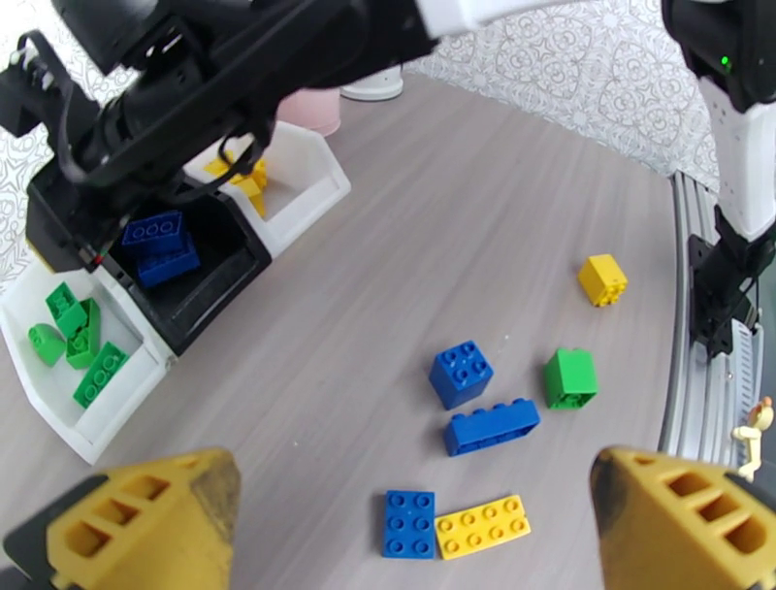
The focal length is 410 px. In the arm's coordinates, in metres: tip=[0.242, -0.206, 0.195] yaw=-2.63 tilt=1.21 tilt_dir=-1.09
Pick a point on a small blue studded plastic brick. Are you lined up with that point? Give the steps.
Small blue studded plastic brick: pixel (407, 533)
Going straight down, the gripper lands at: (389, 539)
Offset right in the picture: about 0.012 m
Offset up in the picture: about 0.005 m
Picture right, in the arm's axes = (cos(yaw), sin(yaw)) = (cos(-2.63), sin(-2.63)) = (-0.872, -0.490)
Picture up, in the arm's axes = (-sin(yaw), cos(yaw)) = (0.490, -0.872)
Move = offset right * picture right + offset up * picture up = 0.012 * (-0.872, -0.490) + 0.005 * (0.490, -0.872) = (-0.008, -0.010) m
New position = tip + move = (0.242, -0.206) + (-0.008, -0.010) = (0.234, -0.216) m
Length of the move = sqrt((-0.008)^2 + (-0.010)^2) = 0.013 m
Lined up (within 0.02 m)? 0.013 < 0.02, so yes
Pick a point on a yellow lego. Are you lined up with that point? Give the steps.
Yellow lego: pixel (475, 529)
Going straight down, the gripper lands at: (389, 539)
Offset right in the picture: about 0.058 m
Offset up in the picture: about 0.008 m
Picture right, in the arm's axes = (cos(yaw), sin(yaw)) = (cos(-2.63), sin(-2.63)) = (-0.872, -0.490)
Picture up, in the arm's axes = (-sin(yaw), cos(yaw)) = (0.490, -0.872)
Move = offset right * picture right + offset up * picture up = 0.058 * (-0.872, -0.490) + 0.008 * (0.490, -0.872) = (-0.047, -0.035) m
New position = tip + move = (0.242, -0.206) + (-0.047, -0.035) = (0.195, -0.241) m
Length of the move = sqrt((-0.047)^2 + (-0.035)^2) = 0.059 m
Lined up (within 0.02 m)? 0.059 >= 0.02, so no
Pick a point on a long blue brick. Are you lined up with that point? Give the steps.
Long blue brick: pixel (486, 429)
Going straight down, the gripper lands at: (389, 539)
Offset right in the picture: about 0.064 m
Offset up in the picture: about 0.075 m
Picture right, in the arm's axes = (cos(yaw), sin(yaw)) = (cos(-2.63), sin(-2.63)) = (-0.872, -0.490)
Picture up, in the arm's axes = (-sin(yaw), cos(yaw)) = (0.490, -0.872)
Move = offset right * picture right + offset up * picture up = 0.064 * (-0.872, -0.490) + 0.075 * (0.490, -0.872) = (-0.019, -0.097) m
New position = tip + move = (0.242, -0.206) + (-0.019, -0.097) = (0.223, -0.303) m
Length of the move = sqrt((-0.019)^2 + (-0.097)^2) = 0.099 m
Lined up (within 0.02 m)? 0.099 >= 0.02, so no
